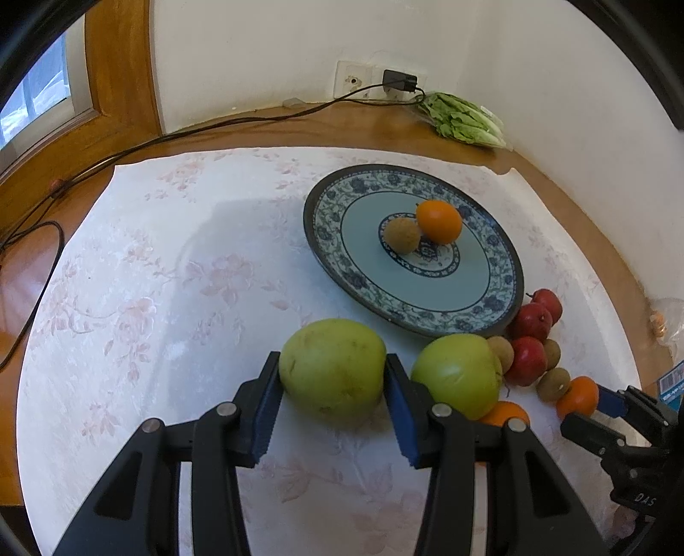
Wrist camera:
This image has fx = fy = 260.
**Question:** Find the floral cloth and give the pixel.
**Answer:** 171,265

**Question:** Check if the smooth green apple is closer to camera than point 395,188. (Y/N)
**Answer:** Y

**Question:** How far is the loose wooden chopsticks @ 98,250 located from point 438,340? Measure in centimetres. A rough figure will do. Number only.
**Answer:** Loose wooden chopsticks not visible

